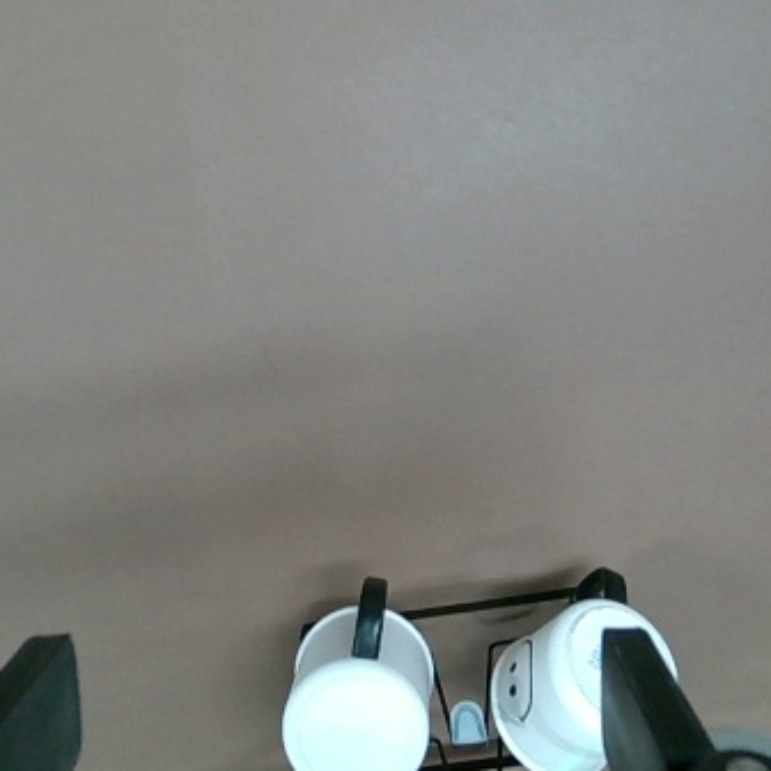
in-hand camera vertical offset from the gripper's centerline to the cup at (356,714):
211 mm down.
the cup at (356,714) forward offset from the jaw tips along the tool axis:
334 mm.
